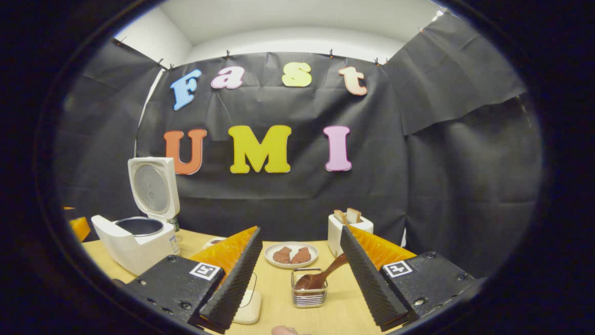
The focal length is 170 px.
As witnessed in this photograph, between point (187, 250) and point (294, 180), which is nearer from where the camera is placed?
point (187, 250)

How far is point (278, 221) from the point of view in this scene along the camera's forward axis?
0.937 m

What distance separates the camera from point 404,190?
2.815 feet

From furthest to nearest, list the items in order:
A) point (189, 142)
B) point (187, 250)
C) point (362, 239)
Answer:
point (189, 142) → point (187, 250) → point (362, 239)

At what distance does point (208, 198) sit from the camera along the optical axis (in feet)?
2.786

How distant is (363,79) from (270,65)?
0.686m

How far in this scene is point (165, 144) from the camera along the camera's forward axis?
0.783m

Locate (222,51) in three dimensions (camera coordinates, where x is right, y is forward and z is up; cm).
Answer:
(-62.3, 91.5, 108.9)

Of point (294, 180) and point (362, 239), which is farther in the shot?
point (294, 180)

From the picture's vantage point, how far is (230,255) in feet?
0.315

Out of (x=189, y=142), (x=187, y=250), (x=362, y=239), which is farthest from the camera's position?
(x=189, y=142)

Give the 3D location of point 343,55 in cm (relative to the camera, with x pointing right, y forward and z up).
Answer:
(40.7, 107.7, 111.8)

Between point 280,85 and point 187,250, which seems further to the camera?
point 280,85

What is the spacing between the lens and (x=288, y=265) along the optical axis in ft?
1.542

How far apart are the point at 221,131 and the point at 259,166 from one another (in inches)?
13.30

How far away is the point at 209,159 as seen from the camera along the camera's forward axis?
2.835 ft

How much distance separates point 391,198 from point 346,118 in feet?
2.097

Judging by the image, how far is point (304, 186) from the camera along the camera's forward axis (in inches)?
37.67

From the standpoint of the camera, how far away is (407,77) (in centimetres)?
75.9

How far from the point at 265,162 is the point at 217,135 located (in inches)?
13.80

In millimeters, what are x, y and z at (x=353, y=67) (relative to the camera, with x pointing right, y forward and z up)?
(436, 988, 877)

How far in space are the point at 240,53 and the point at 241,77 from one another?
12.22 inches

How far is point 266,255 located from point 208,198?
536mm
